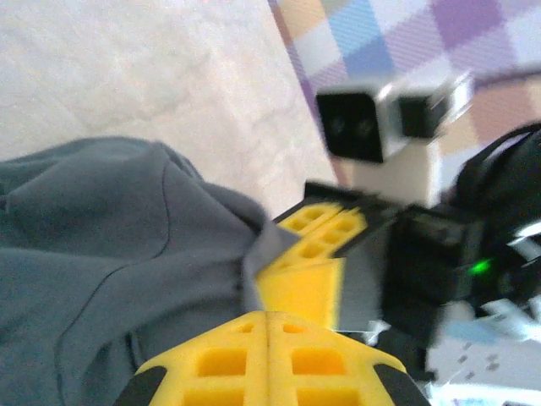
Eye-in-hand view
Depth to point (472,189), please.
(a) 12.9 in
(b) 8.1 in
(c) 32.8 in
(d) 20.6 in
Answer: b
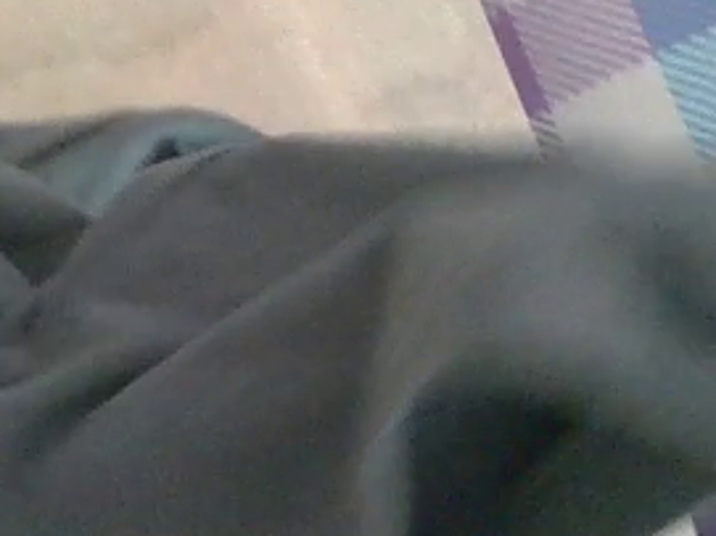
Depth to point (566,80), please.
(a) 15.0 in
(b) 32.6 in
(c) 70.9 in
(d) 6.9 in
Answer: b
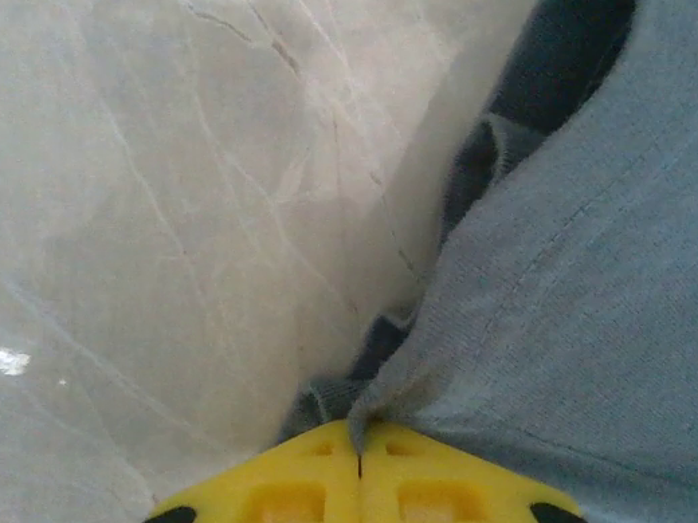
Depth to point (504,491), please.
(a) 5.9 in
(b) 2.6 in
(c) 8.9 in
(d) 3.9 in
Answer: b
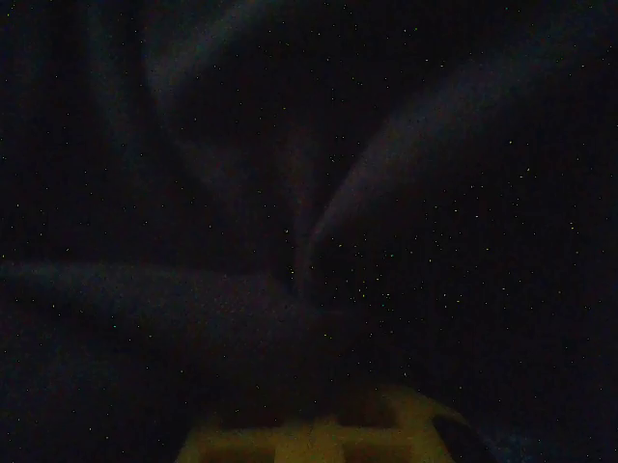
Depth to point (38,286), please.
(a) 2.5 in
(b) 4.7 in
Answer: a
